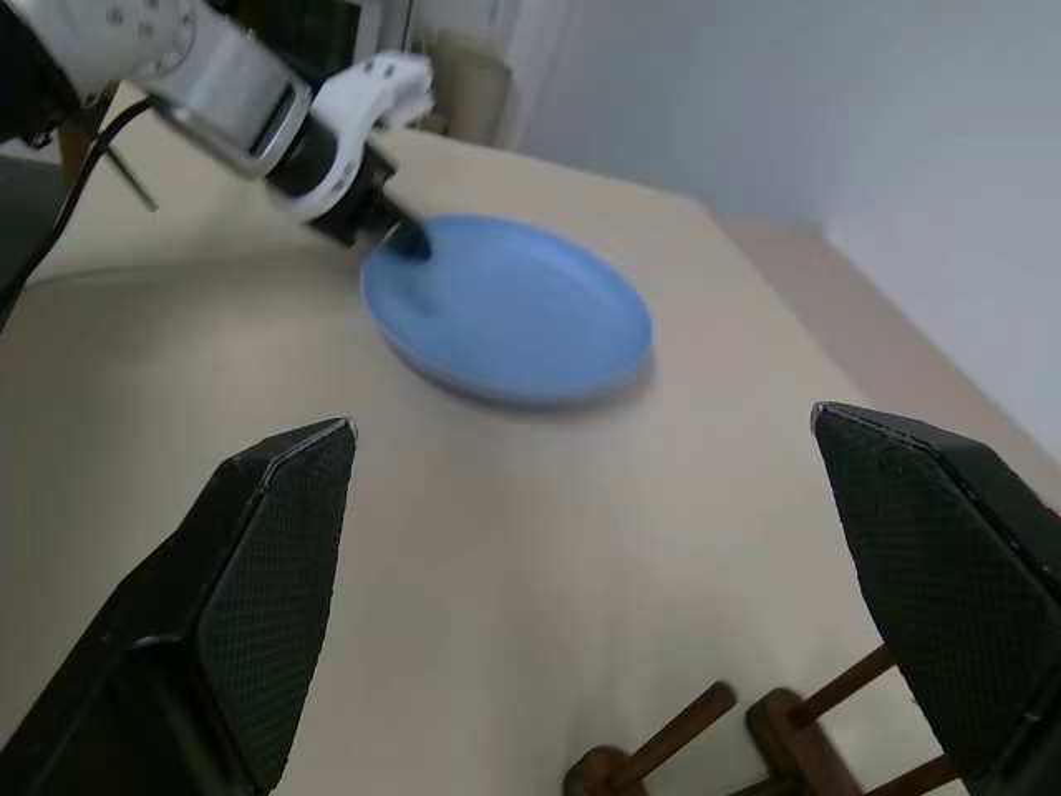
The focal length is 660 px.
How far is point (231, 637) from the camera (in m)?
0.061
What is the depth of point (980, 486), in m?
0.069
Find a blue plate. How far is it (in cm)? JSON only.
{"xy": [506, 307], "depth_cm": 46.4}
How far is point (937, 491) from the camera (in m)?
0.072
